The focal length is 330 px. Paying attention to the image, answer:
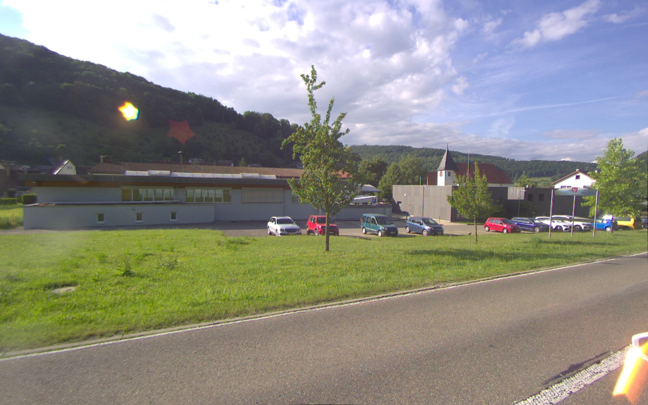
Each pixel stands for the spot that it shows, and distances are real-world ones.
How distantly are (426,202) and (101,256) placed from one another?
153ft

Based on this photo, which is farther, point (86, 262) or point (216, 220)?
point (216, 220)

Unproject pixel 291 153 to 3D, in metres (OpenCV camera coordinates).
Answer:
(-1.34, -1.89, 12.65)

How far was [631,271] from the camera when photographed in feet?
25.4

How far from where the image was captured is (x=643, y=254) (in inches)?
417

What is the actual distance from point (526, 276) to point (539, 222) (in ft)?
113

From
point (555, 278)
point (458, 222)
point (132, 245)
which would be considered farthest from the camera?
point (458, 222)

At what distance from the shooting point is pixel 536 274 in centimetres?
735

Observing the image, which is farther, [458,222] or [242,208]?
[458,222]

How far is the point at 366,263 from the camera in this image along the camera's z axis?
951 cm

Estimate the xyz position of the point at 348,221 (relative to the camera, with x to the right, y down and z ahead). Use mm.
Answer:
(2585, 1908, 39272)

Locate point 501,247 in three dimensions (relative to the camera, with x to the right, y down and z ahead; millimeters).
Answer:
(7641, 1763, 14481)

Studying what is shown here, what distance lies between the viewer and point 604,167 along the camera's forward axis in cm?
2868

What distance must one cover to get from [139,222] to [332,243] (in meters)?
24.1

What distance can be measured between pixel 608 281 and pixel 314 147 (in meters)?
8.72

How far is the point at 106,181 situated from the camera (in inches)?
1321

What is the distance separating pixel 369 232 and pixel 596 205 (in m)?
20.0

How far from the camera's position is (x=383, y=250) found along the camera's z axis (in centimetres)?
1231

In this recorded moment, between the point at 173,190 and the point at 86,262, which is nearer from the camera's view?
the point at 86,262

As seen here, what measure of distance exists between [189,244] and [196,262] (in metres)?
6.92

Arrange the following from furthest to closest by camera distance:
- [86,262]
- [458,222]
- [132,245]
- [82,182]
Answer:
[458,222]
[82,182]
[132,245]
[86,262]

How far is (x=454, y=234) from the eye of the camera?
1075 inches

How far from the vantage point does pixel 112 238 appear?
725 inches
